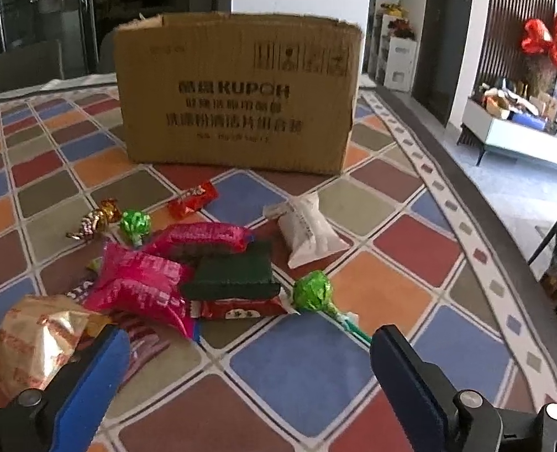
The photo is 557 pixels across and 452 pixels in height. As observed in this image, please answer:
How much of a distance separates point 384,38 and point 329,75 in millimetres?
3694

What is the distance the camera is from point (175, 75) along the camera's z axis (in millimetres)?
279

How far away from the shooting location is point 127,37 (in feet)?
0.834

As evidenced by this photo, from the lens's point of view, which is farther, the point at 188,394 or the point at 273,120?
the point at 273,120

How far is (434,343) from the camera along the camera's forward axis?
19.7 cm

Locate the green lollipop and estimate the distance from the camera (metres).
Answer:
(313, 291), 0.200 metres

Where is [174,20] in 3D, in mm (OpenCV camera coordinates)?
(-126, -262, 361)

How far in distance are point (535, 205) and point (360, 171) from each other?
2.152m

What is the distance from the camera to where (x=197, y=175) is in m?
0.332

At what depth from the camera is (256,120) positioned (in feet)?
1.005

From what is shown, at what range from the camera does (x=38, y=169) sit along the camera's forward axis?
1.103ft

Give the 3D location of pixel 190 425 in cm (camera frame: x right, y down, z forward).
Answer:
(-4.3, 10.1, 14.8)

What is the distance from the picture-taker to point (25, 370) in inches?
5.06

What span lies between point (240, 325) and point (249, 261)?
4.0cm

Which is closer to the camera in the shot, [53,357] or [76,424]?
[76,424]

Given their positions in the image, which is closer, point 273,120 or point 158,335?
point 158,335

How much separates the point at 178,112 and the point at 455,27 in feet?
10.743

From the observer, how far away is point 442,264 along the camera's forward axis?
0.839 ft
